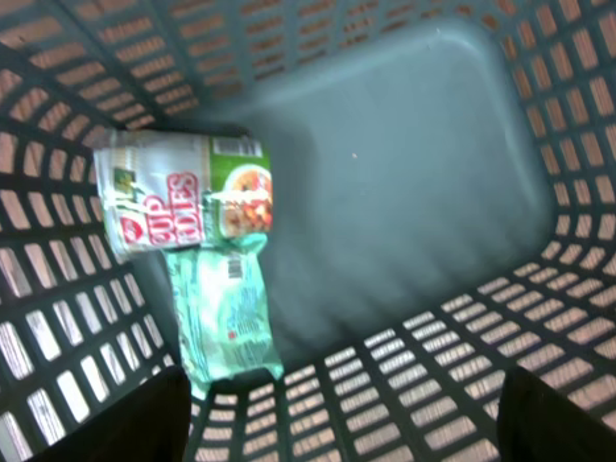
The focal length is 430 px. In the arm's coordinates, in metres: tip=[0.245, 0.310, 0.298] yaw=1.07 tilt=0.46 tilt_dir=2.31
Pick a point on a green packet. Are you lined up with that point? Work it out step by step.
Green packet: at (214, 272)
Going straight down, the gripper lands at: (284, 269)
Error right in the image ≈ -0.055 m
Error up in the image ≈ 0.001 m
Image right, in the arm's axes = (cos(yaw), sin(yaw)) = (cos(1.07), sin(1.07)) = (0.480, 0.877)
Image up, in the arm's axes = (-sin(yaw), cos(yaw)) = (-0.877, 0.480)
Move = error right * image right + error up * image up = -0.055 * (0.480, 0.877) + 0.001 * (-0.877, 0.480) = (-0.027, -0.048) m
Goal = tip + move = (0.245, 0.310) + (-0.027, -0.048) = (0.218, 0.262) m
Length of the move = sqrt((-0.027)^2 + (-0.048)^2) = 0.055 m
Lined up (within 0.02 m)? 0.055 >= 0.02, so no
